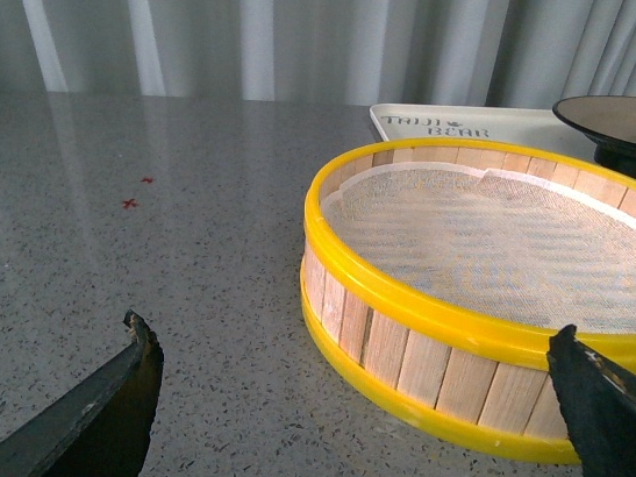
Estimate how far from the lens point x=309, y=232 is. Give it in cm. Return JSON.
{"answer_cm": 23.5}
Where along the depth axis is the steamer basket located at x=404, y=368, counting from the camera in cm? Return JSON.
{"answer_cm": 19.8}
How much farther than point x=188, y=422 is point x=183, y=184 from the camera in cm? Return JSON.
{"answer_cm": 21.5}
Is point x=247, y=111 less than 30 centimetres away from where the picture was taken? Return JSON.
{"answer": false}
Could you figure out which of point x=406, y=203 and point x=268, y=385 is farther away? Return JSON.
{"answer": "point x=406, y=203"}
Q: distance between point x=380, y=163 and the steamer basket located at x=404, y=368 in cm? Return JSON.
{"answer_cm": 17.6}
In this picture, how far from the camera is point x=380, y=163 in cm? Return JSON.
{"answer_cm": 33.5}
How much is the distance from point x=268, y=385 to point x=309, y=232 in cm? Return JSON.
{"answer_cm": 7.8}
